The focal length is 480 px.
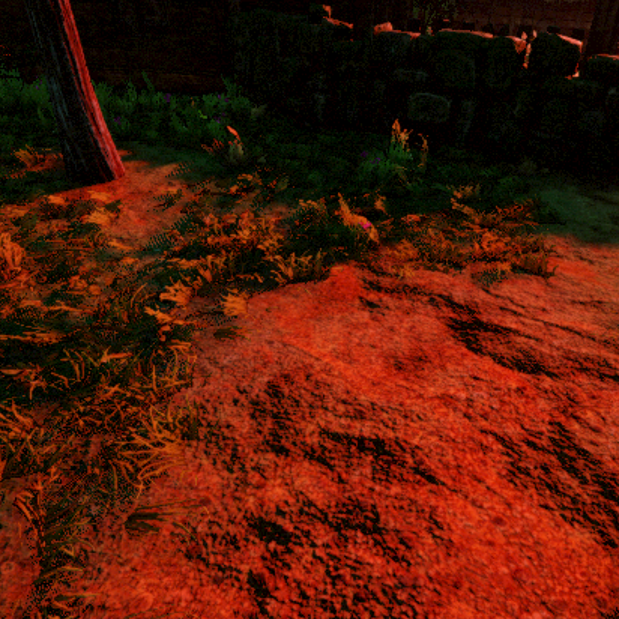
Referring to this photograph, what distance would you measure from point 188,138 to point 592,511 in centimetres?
510

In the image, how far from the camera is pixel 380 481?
151cm

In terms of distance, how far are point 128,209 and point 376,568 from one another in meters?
3.38

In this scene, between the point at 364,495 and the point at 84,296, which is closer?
the point at 364,495

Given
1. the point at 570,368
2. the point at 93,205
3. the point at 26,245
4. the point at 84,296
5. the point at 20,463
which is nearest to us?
the point at 20,463

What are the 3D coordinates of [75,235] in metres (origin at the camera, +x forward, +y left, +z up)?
(3.47, 1.54, 0.49)

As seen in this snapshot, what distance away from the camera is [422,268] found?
292 cm

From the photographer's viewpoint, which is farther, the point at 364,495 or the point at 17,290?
the point at 17,290

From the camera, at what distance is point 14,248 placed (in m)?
3.02

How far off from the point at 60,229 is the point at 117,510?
2.40 metres

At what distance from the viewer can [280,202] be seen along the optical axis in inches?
156

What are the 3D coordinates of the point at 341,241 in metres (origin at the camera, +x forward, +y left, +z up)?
(3.28, -0.24, 0.46)

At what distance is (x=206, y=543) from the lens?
1.36 m

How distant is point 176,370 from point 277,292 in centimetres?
84

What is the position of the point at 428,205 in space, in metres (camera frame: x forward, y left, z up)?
(3.80, -0.97, 0.83)

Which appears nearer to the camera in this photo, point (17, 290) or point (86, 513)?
point (86, 513)

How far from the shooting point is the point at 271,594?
1.22 m

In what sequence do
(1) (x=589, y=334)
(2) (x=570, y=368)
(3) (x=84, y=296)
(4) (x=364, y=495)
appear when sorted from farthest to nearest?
1. (3) (x=84, y=296)
2. (1) (x=589, y=334)
3. (2) (x=570, y=368)
4. (4) (x=364, y=495)

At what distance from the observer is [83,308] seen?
2567mm

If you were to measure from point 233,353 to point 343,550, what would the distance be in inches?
42.2

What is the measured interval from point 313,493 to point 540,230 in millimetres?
2682

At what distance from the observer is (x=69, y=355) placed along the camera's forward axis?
2.20 m

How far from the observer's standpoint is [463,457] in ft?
5.16
